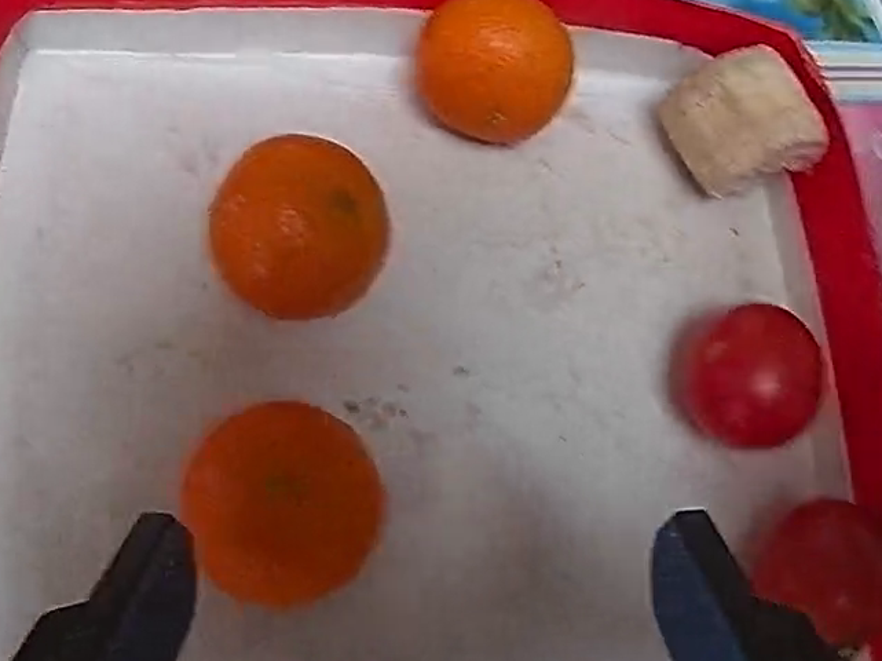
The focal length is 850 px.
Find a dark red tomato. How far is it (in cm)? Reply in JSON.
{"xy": [750, 373], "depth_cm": 16.2}
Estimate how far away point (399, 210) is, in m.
0.189
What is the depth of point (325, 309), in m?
0.161
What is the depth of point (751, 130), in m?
0.177
